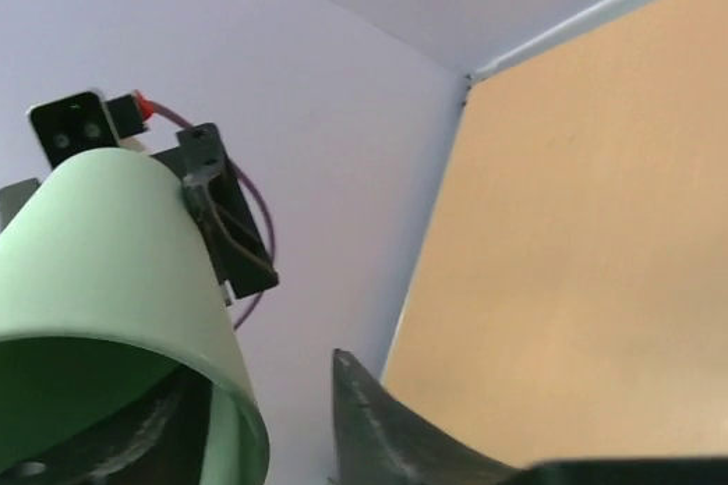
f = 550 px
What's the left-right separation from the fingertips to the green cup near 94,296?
Estimate: 33 mm left.
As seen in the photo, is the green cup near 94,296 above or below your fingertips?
The green cup near 94,296 appears above the fingertips in the photo.
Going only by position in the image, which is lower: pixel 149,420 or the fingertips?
Pixel 149,420 is lower in the image.
